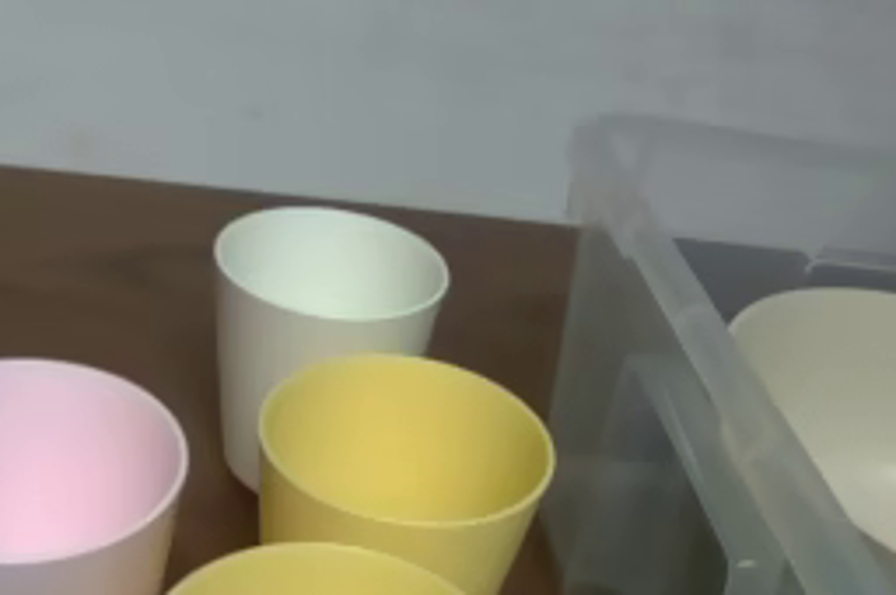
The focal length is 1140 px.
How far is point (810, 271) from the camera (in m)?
0.394
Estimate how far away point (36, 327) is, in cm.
45.8
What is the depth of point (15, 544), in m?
0.304
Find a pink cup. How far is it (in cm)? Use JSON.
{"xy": [12, 460], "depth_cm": 29.4}
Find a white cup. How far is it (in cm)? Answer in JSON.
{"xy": [330, 278], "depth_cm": 39.0}
